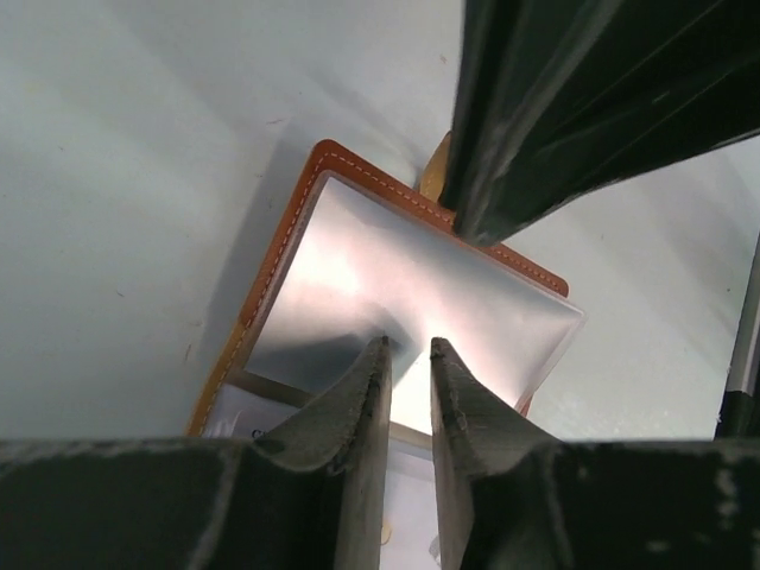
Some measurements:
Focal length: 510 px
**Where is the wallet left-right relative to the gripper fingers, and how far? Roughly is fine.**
Left: 1 cm.

